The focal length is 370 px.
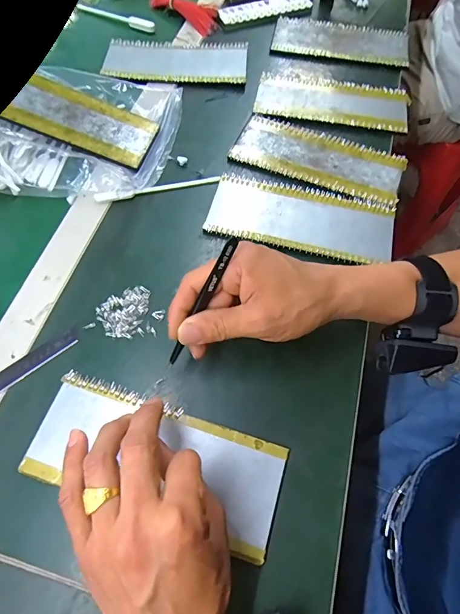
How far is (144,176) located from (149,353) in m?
0.22

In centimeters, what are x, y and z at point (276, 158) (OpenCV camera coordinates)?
(5.6, -17.8, 44.7)

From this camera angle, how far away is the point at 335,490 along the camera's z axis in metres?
0.30

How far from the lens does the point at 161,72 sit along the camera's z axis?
20.25 inches

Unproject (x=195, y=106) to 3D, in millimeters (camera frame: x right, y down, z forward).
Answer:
(-45, -265, 492)

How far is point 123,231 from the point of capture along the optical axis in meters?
0.41

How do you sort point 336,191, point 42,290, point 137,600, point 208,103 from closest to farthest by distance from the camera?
point 137,600 → point 42,290 → point 336,191 → point 208,103

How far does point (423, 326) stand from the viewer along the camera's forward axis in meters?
0.31

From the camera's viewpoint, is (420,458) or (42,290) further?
(420,458)

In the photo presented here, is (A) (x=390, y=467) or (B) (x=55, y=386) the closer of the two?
(B) (x=55, y=386)

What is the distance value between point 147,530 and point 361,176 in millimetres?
413

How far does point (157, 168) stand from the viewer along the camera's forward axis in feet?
1.45

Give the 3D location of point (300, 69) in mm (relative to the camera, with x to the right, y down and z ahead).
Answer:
(99, -332, 521)

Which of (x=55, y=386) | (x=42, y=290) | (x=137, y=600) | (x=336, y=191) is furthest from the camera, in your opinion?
(x=336, y=191)

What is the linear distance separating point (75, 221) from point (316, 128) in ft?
1.03

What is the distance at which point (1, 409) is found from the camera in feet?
1.05

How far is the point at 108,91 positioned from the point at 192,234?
0.803 ft

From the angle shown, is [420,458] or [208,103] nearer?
[420,458]

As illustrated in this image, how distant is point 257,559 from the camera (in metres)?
0.27

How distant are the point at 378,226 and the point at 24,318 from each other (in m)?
0.37

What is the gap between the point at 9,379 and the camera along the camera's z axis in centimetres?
33.0

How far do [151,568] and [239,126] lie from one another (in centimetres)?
46.5

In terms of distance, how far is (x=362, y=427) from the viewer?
1.516 ft
